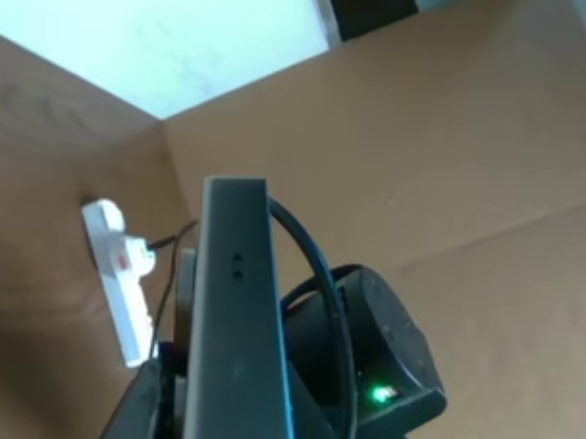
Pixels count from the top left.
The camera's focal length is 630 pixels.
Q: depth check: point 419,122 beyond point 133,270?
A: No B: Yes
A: B
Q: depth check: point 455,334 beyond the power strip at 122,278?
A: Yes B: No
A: A
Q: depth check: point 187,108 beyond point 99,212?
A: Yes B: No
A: A
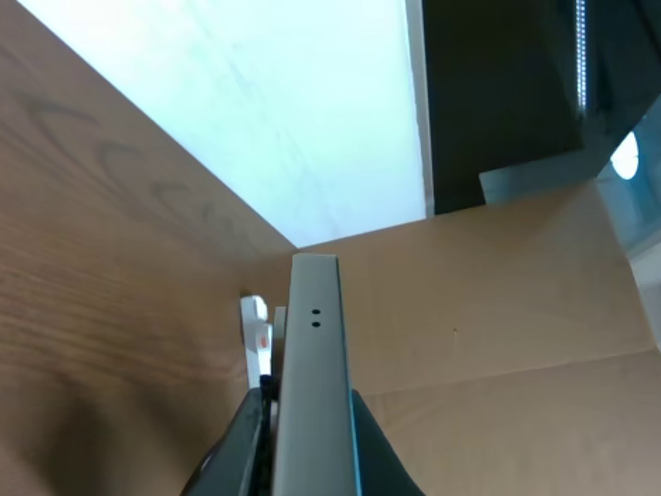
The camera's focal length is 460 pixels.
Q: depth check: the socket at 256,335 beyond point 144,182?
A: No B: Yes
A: B
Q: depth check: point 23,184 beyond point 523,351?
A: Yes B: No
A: B
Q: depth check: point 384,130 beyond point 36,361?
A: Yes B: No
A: A
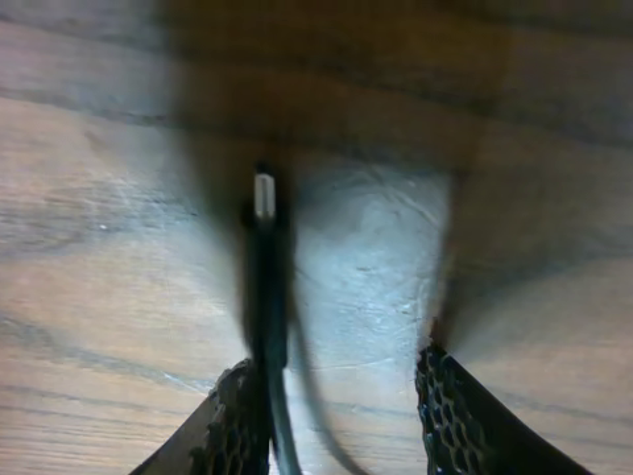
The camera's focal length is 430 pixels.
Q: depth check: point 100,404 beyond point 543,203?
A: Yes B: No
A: A
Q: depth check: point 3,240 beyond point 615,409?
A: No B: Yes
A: A
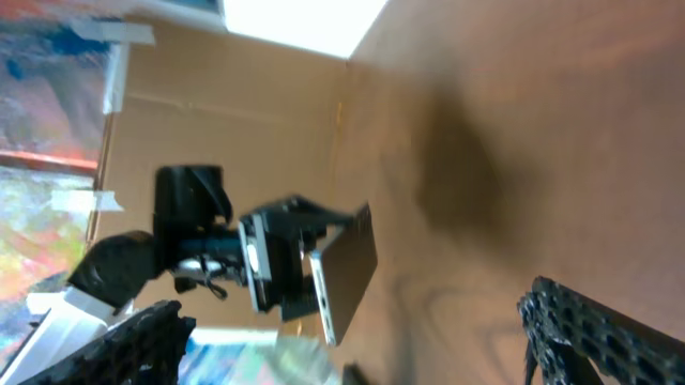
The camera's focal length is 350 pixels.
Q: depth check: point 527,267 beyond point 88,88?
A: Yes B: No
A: B
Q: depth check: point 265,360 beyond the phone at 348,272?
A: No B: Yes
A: B
